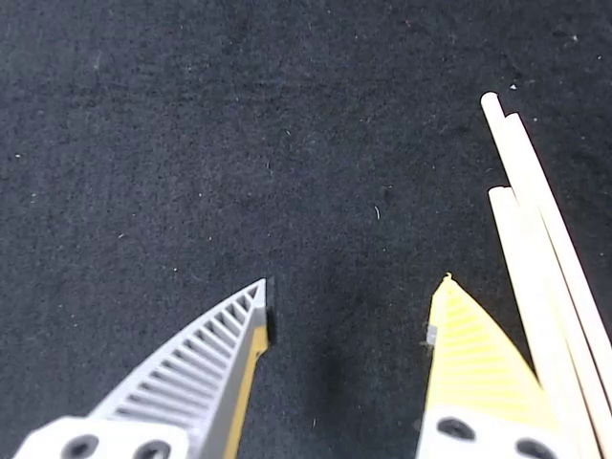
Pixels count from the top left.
Query: The spot at pixel (516, 426) and the spot at pixel (287, 404): which is further from the camera?
Result: spot at pixel (287, 404)
Query: In this image, which is closer: the spot at pixel (219, 68) or the spot at pixel (225, 437)?
Result: spot at pixel (225, 437)
Query: Is it the case that the spot at pixel (123, 420) lies farther from the camera than the spot at pixel (188, 23)? Write 1 for yes and 0 for no.
Result: 0
Query: Tell me how far into the scene the spot at pixel (67, 107) sits, measured from the camera. In millimetres, please.
Result: 186
